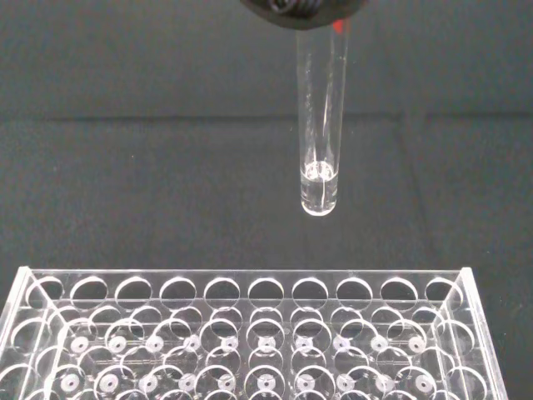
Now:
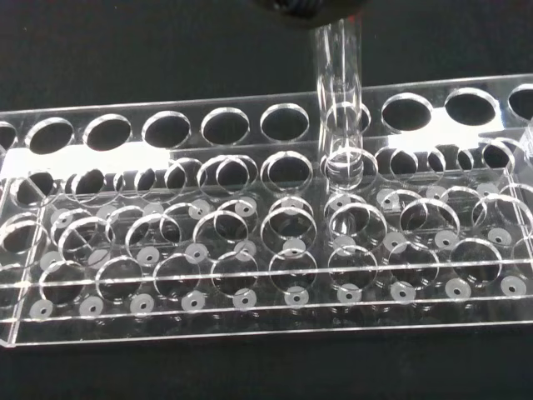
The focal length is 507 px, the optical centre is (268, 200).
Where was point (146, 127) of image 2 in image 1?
[162, 289]
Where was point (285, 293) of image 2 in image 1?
out of view
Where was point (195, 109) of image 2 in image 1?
[200, 277]
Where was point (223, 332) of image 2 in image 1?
out of view
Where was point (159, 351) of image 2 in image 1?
out of view
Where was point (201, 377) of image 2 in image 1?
out of view
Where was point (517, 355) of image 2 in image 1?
out of view
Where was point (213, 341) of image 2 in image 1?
out of view
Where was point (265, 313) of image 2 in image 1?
out of view
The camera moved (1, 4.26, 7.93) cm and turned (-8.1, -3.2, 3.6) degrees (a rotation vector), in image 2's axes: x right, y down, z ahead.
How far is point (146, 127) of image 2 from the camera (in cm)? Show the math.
Same point in image 1: (162, 289)
Lens distortion: small
With the camera's turn undone = (162, 289) rotated by (8.1, 3.2, -3.6) degrees = (196, 221)
Shift in y = 221 - 127 = 94 px
Pixels from centre = 221 - 200 = 21 px
Depth = (focal length * move down - pixels from centre * move ahead) / shift = (507 * 4.26 - 21 * 7.93) / 94 = (2159.82 - 166.53) / 94 = 1993.29 / 94 = 21.2 cm
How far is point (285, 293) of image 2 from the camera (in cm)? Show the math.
Same point in image 1: out of view, so can't triangulate
Depth by eye ~ 23.6 cm
